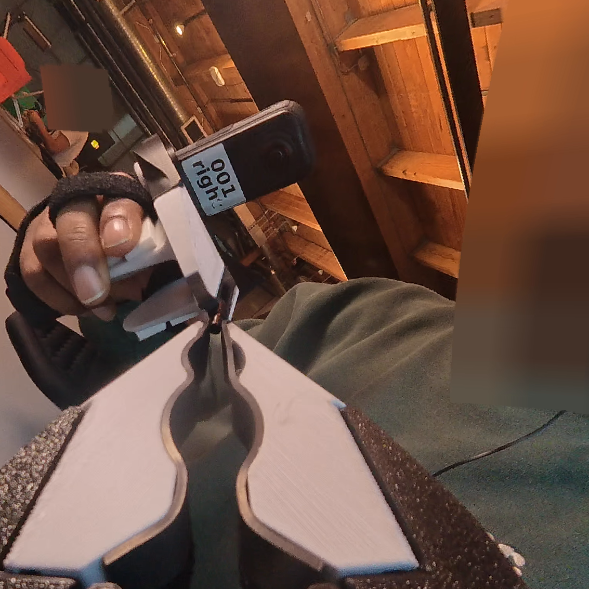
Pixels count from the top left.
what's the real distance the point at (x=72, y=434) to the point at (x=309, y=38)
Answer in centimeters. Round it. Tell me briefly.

The 3D distance between the point at (x=72, y=434) and the point at (x=309, y=38) comes to 451 centimetres.

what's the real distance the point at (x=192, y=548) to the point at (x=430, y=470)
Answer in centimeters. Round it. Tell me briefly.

The 3D distance between the point at (x=192, y=548) and the point at (x=430, y=470) comes to 16 centimetres.

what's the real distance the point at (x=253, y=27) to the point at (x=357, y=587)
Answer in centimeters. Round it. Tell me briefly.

The 3D distance between the point at (x=253, y=27) and the point at (x=357, y=587) comes to 464 centimetres.

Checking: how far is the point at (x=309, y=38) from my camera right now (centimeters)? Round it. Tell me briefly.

The z-distance from the camera to the point at (x=309, y=38) is 407 centimetres.

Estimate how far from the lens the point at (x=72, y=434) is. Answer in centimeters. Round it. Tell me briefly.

The point at (x=72, y=434) lies at roughly 8 centimetres from the camera.

